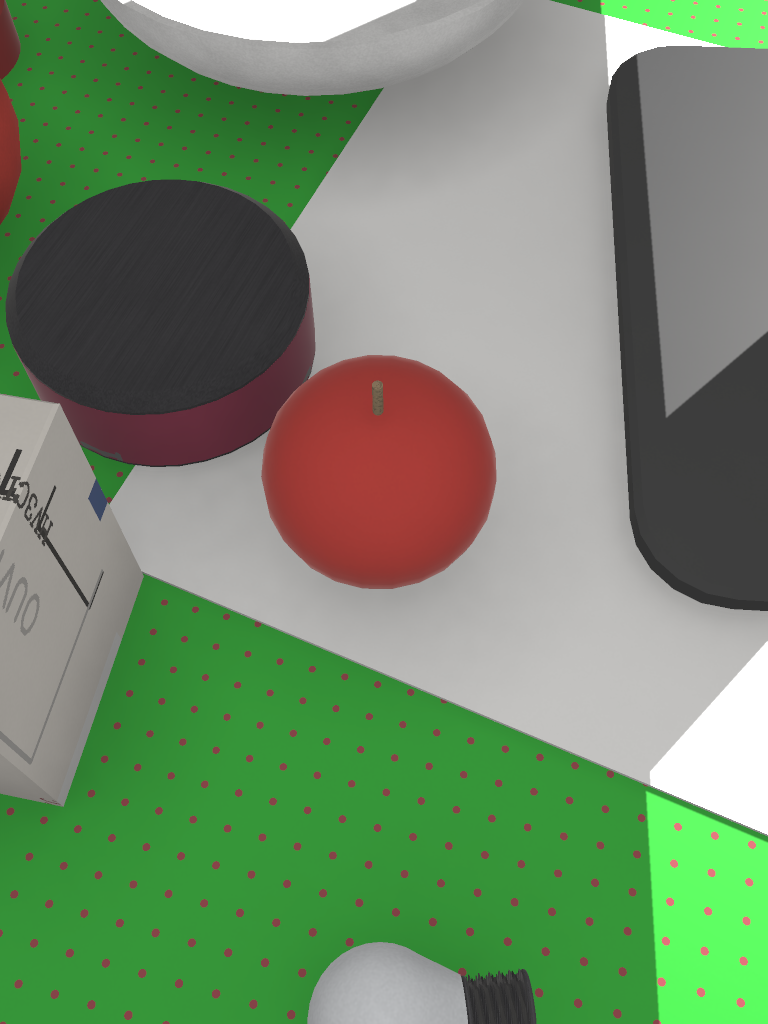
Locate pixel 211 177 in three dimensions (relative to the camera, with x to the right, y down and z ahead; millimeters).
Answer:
(-60, -116, 355)

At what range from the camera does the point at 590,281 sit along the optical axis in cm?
32.9

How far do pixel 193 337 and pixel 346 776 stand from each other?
12.2cm

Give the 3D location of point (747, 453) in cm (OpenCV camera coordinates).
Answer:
(10.1, -1.6, 28.6)

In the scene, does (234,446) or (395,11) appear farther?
(395,11)

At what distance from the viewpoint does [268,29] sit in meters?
0.385

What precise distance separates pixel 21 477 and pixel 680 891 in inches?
6.86

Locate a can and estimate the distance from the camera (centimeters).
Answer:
(164, 320), 27.8 centimeters

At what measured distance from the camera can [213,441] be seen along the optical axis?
28.5 cm

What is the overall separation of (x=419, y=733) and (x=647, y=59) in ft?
0.844

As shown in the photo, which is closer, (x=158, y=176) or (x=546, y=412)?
(x=546, y=412)

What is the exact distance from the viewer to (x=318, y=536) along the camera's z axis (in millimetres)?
242

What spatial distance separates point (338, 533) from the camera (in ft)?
0.784

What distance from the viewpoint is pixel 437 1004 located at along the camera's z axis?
0.206 meters

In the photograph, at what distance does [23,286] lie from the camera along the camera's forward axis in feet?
0.931

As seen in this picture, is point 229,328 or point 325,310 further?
point 325,310

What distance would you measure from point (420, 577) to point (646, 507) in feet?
0.226

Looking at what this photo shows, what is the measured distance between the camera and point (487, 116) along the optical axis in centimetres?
36.7
